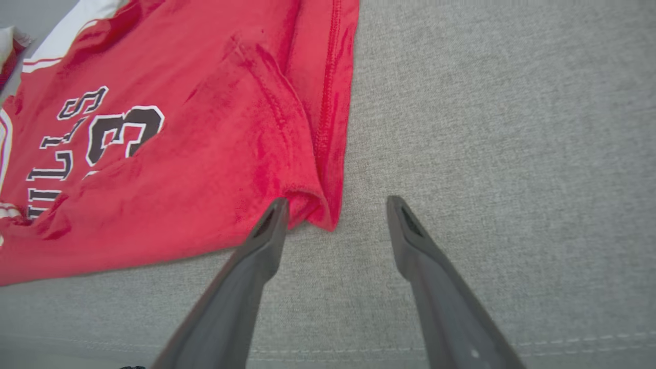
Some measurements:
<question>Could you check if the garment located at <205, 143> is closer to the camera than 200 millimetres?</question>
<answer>Yes.</answer>
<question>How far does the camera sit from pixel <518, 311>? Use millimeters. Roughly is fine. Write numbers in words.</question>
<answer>One hundred three millimetres.</answer>
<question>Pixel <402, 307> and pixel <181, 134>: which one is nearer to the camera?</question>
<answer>Pixel <402, 307>.</answer>
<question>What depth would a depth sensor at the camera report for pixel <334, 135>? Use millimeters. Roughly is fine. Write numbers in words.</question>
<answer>One hundred forty millimetres.</answer>
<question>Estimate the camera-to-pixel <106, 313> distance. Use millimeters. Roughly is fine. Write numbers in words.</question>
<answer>One hundred sixty-five millimetres.</answer>
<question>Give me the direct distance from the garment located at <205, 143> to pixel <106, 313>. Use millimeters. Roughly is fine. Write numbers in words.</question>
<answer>One hundred thirty-six millimetres.</answer>
